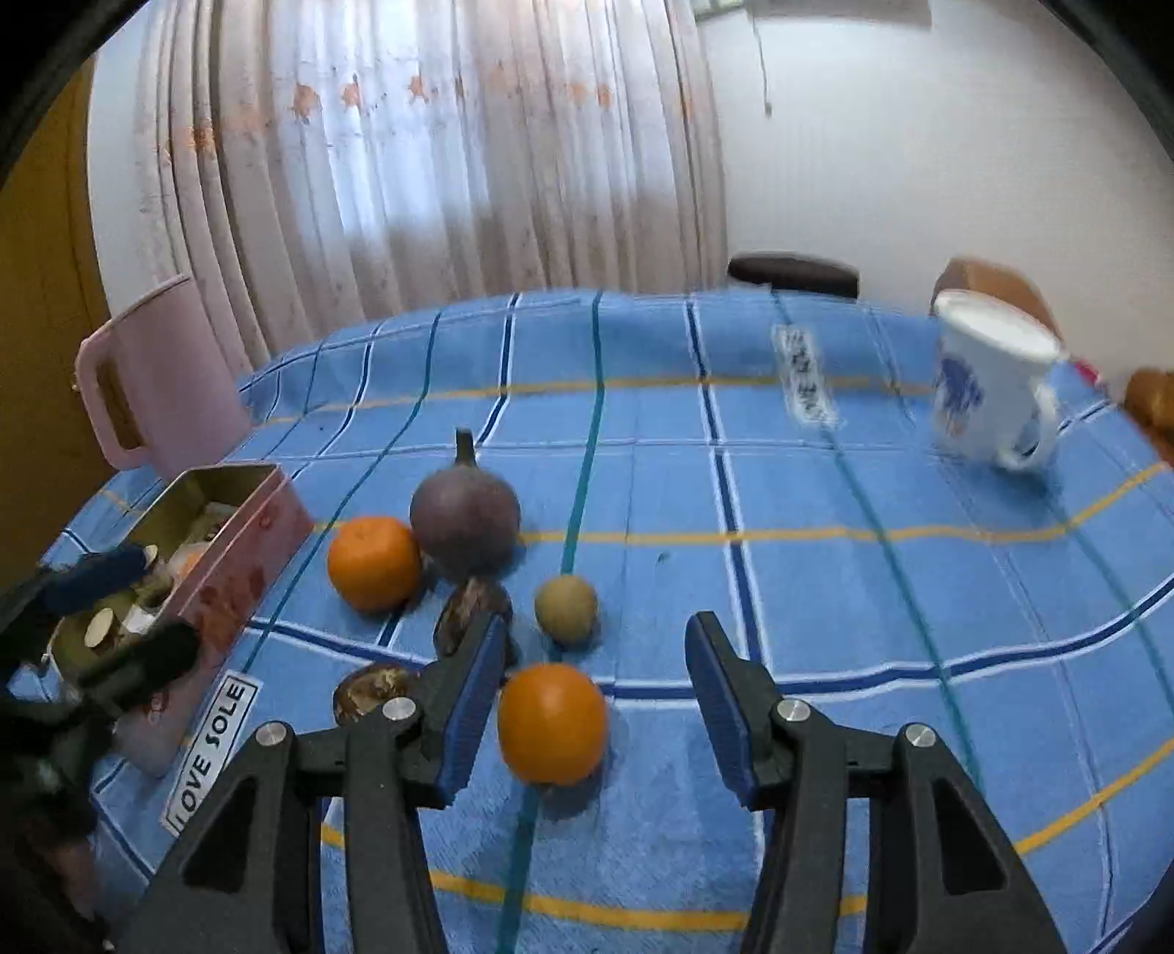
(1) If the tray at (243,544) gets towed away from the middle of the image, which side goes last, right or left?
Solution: Right
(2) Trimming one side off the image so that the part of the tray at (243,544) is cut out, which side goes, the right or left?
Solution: Left
